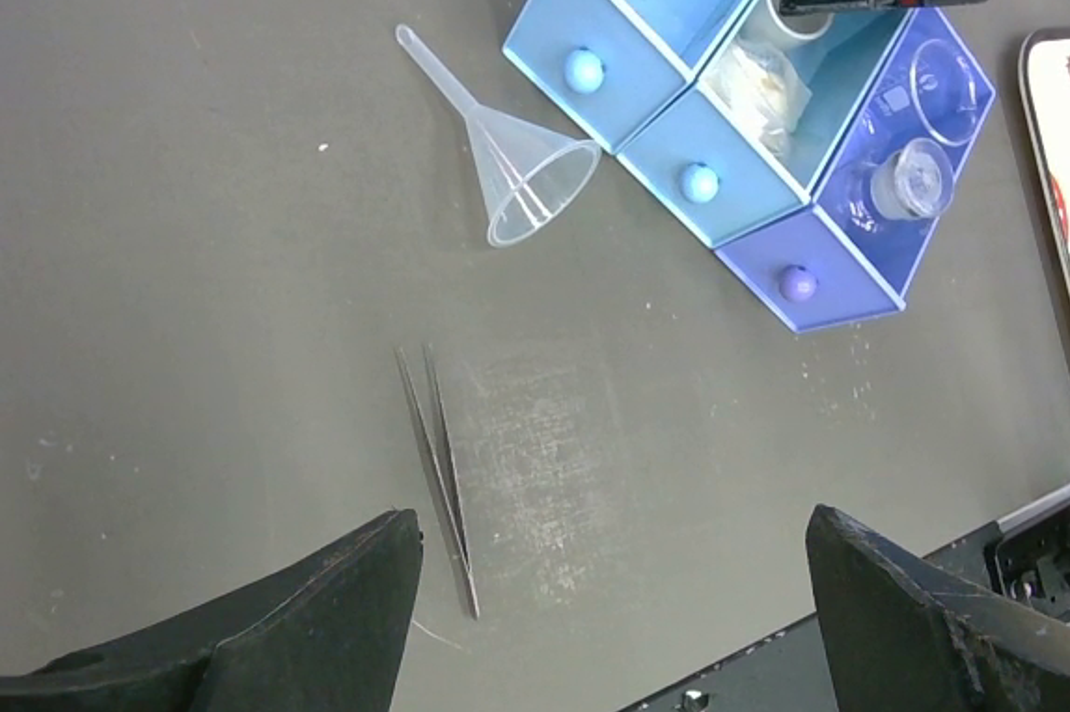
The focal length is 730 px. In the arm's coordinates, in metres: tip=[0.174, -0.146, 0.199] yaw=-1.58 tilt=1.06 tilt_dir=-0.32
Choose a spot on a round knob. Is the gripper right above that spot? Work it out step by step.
Round knob: at (582, 69)
Where the gripper would land: (406, 521)
Gap right in the picture ≈ 0.061 m
Gap up in the picture ≈ 0.201 m
Picture right, in the arm's axes = (cos(yaw), sin(yaw)) = (cos(-1.58), sin(-1.58)) = (-0.009, -1.000)
Picture up, in the arm's axes = (-sin(yaw), cos(yaw)) = (1.000, -0.009)
Move = gap right × picture right + gap up × picture up = 0.061 × (-0.009, -1.000) + 0.201 × (1.000, -0.009) = (0.200, -0.063) m
Goal = tip + move = (0.174, -0.146) + (0.200, -0.063) = (0.374, -0.209) m
Length of the move = √(0.200² + (-0.063)²) = 0.210 m
Lined up (within 0.02 m)? 0.210 ≥ 0.02, so no
